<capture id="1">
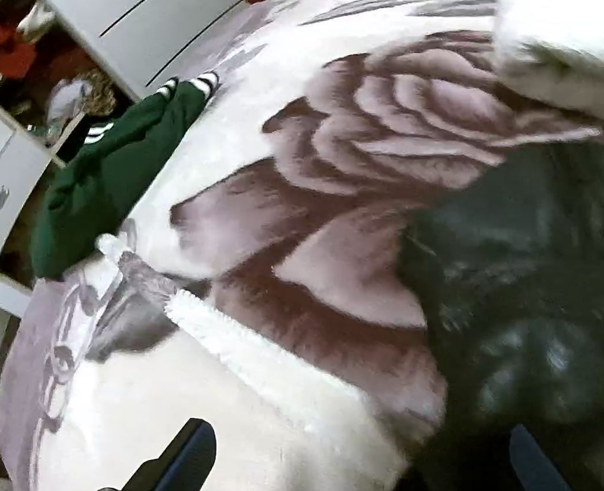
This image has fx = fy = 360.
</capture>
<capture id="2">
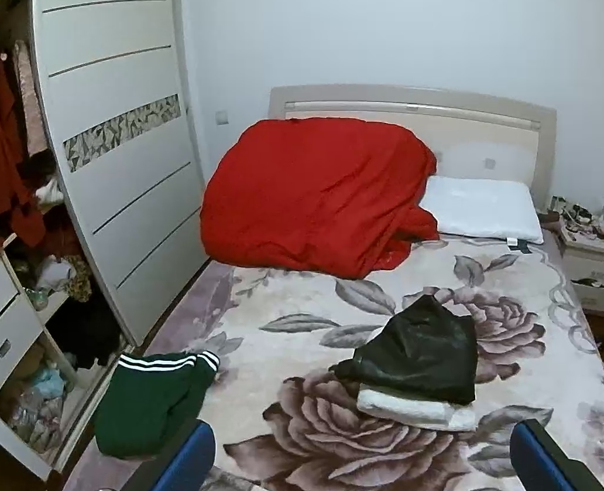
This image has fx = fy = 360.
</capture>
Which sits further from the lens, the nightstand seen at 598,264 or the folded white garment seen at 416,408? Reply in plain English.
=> That would be the nightstand.
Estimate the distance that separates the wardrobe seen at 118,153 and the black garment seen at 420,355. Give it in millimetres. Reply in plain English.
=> 1479 millimetres
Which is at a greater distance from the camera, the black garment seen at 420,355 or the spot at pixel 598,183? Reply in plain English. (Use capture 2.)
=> Looks like the spot at pixel 598,183.
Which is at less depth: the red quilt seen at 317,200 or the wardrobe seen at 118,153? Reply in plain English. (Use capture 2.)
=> It looks like the red quilt is nearer.
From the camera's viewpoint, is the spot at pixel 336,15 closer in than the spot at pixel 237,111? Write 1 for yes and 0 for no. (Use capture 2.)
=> 1
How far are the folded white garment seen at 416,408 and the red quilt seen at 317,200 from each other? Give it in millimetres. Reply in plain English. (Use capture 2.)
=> Roughly 786 millimetres in a straight line.
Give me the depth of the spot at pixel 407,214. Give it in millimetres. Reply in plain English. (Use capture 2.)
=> Roughly 1221 millimetres from the viewpoint.
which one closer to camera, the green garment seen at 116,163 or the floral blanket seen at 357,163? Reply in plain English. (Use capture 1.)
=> the floral blanket
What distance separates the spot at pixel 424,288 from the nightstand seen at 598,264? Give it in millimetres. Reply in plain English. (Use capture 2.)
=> approx 919 millimetres
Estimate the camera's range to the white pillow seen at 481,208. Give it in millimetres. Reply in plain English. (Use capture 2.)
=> 1273 millimetres or so.
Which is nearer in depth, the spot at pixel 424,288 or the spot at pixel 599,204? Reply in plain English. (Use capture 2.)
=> The spot at pixel 424,288 is closer to the camera.
